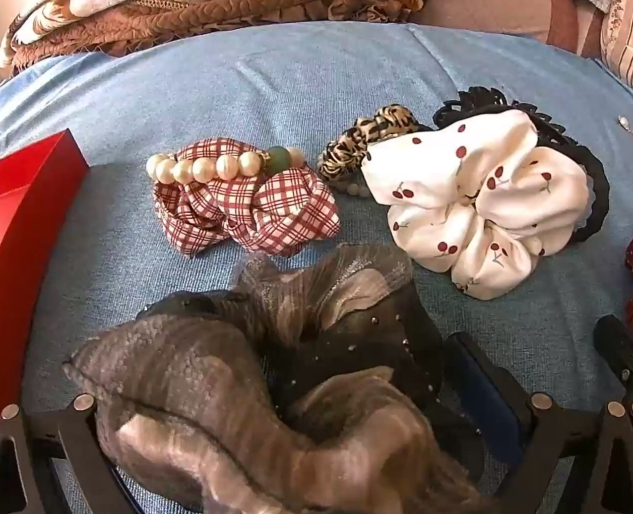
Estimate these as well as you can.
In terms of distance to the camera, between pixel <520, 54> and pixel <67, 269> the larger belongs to pixel <520, 54>.
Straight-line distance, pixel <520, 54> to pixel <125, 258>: 468 mm.
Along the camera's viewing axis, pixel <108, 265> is 128 mm out.
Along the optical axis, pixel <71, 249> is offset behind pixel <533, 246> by 31 mm.
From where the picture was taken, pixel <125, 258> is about 130 mm away.
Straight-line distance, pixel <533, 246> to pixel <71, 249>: 226 mm.
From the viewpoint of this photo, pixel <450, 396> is 99 mm away.
